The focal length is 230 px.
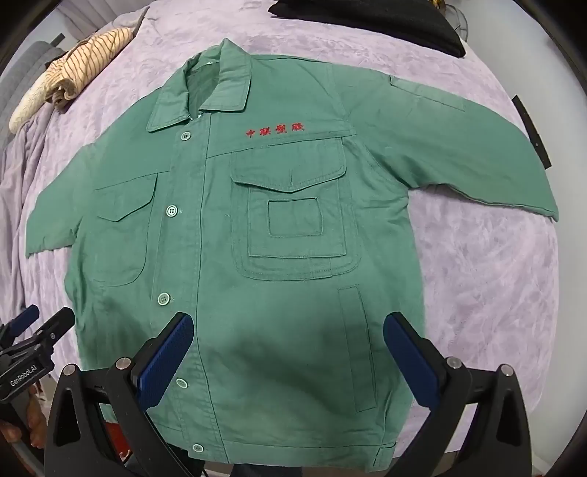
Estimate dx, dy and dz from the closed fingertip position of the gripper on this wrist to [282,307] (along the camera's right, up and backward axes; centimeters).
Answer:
(-0.8, -2.7, -9.0)

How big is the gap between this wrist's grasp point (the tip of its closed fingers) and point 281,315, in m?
0.096

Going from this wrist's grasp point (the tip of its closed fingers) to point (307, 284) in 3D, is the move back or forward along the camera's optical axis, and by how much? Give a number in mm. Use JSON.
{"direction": "forward", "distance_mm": 93}

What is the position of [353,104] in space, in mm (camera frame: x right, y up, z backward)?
(82, 179, -243)

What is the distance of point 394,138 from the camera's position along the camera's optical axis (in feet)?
0.766

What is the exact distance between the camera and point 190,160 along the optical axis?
0.815 ft

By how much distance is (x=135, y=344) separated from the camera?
21.5cm

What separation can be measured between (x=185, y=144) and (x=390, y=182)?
25.8 cm

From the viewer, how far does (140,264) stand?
9.37 inches

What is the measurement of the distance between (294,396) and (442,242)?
243mm

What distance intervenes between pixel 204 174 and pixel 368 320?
24.3 cm

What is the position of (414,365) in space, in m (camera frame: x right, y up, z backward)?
(0.049, -0.049, -0.070)

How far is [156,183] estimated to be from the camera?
9.81 inches

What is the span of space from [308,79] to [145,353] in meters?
0.339

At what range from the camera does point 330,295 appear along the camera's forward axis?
217 millimetres

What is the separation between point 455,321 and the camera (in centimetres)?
20.8

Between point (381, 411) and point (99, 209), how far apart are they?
1.548 feet

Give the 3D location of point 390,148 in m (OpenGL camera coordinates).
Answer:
(0.120, 0.114, -0.232)

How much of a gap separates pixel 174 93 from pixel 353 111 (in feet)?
0.932

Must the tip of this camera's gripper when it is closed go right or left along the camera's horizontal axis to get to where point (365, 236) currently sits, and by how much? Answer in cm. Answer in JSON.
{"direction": "right", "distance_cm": 7.6}

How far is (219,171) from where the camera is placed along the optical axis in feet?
0.802

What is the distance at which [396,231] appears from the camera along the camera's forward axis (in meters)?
0.220
